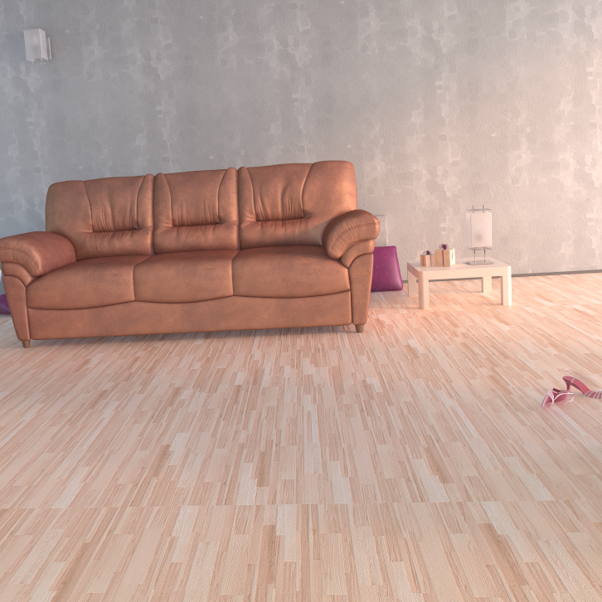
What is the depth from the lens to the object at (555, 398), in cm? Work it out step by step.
Edges: (542, 402), (573, 395)
Real size across the view: about 11.6 cm
Size in pixels = sqrt((573 - 542)^2 + (402 - 395)^2) = 32 px
Focal length: about 740 px
Distance from the camera = focal length * real size / size in pixels = 740 * 11.6 / 32 = 268.2 cm
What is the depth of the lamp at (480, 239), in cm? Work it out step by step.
Edges: (479, 209), (479, 263)
Real size across the view: about 34.7 cm
Size in pixels = 263 - 209 = 54 px
Distance from the camera = focal length * real size / size in pixels = 740 * 34.7 / 54 = 475.5 cm
